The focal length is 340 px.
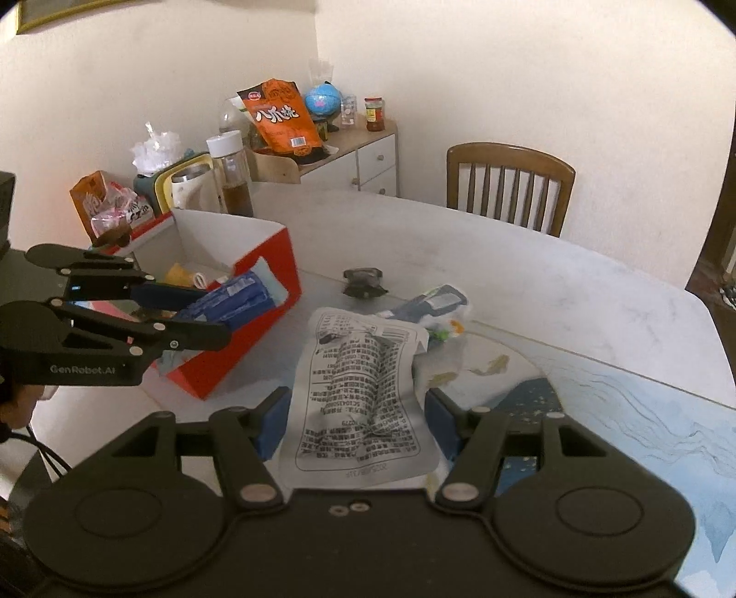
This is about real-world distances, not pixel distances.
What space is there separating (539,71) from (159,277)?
1210 mm

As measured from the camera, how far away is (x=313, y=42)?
1.062m

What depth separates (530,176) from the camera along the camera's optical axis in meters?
1.015

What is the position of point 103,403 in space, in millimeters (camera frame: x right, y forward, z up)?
(-336, 342, -114)

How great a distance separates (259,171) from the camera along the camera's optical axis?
861 mm

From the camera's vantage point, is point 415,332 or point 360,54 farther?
point 360,54

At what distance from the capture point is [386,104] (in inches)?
45.17

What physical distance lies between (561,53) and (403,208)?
32.59 inches

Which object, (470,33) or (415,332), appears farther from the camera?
(470,33)

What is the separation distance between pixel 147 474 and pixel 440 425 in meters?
0.090

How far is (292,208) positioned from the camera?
0.709 meters

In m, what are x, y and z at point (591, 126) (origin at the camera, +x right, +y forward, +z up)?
(0.753, 0.809, 0.621)

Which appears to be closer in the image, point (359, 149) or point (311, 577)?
point (311, 577)

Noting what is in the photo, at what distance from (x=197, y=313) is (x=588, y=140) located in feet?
4.000

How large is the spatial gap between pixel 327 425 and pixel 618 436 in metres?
0.326

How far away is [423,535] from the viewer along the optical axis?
0.046 meters

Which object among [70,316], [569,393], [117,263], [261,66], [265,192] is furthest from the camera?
[261,66]

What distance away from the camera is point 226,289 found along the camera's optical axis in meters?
0.215

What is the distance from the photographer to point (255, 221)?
1.402 feet

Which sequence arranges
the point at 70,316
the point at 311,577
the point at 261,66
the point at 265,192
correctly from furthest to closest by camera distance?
the point at 261,66, the point at 265,192, the point at 70,316, the point at 311,577

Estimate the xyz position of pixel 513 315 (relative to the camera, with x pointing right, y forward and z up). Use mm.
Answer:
(198, 419, 0)

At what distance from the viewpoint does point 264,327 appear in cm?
41.9

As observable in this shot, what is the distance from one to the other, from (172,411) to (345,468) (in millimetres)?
304
